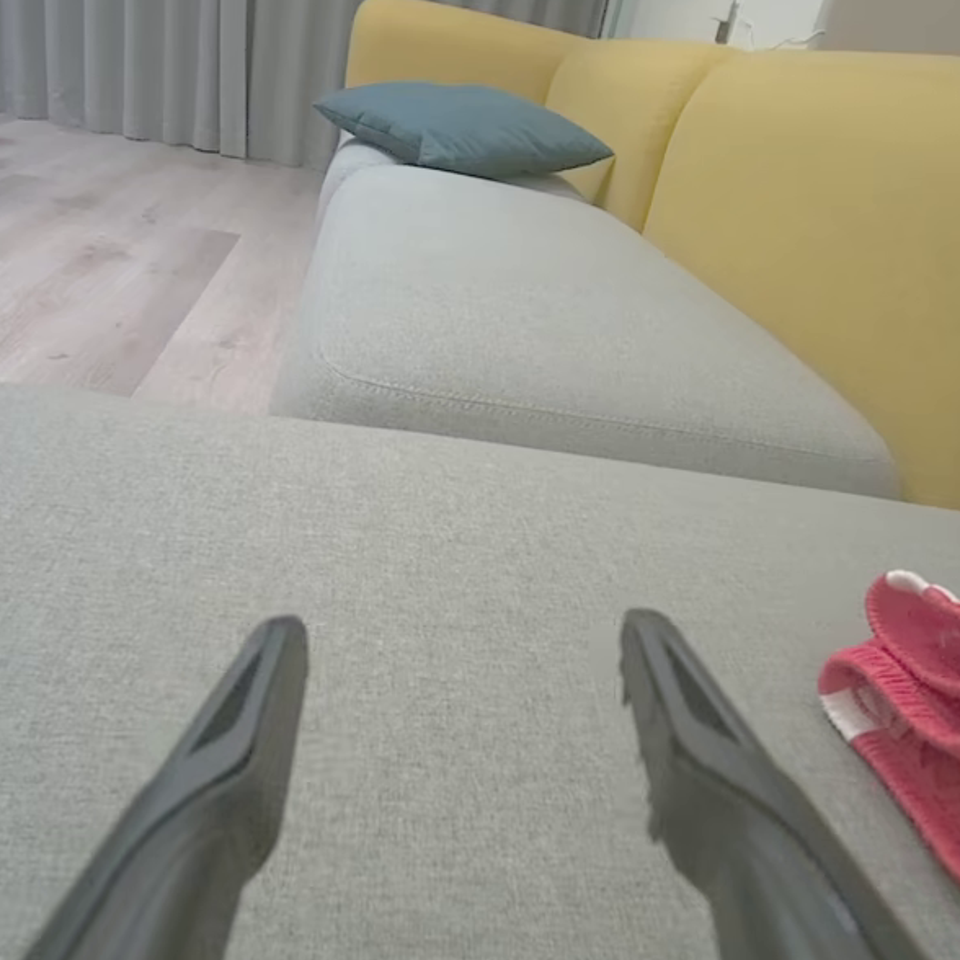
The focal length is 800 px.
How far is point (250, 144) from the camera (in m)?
3.34
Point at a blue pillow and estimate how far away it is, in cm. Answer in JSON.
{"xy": [454, 128], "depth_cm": 154.7}
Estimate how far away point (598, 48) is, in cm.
217.3
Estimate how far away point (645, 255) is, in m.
1.15
